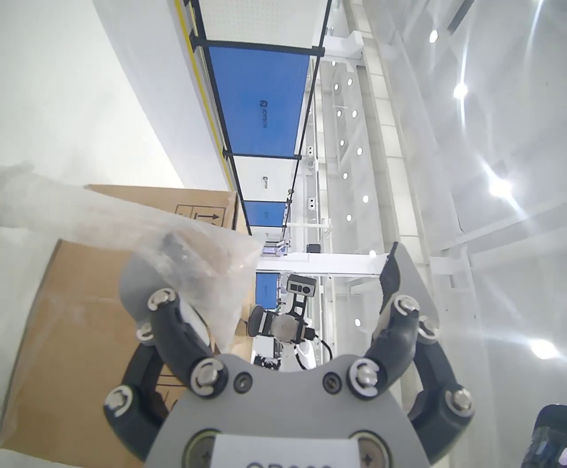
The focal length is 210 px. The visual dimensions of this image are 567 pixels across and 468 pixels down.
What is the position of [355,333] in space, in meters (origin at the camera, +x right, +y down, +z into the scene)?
(1.933, 2.798, 5.924)

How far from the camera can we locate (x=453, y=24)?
128.72 inches

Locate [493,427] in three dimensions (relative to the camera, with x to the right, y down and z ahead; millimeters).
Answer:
(3229, 3028, 2818)

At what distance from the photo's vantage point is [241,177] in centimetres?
353.7

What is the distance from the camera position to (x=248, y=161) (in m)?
3.210

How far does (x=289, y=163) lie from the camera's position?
3236 mm

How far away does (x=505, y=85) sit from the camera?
2.625 metres

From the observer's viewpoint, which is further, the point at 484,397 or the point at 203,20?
the point at 484,397

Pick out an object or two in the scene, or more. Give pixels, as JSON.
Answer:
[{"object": "crinkly clear plastic bag", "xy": [186, 248]}]

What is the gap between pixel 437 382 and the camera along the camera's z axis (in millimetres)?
66

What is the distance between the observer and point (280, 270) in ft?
21.473

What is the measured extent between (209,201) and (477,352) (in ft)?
16.106

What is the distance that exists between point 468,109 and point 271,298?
6188mm

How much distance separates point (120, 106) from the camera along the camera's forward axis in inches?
10.05

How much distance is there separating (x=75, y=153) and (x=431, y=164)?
5.350 m

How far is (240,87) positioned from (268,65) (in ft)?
1.252

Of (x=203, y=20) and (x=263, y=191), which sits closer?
(x=203, y=20)

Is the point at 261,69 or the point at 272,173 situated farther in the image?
the point at 272,173
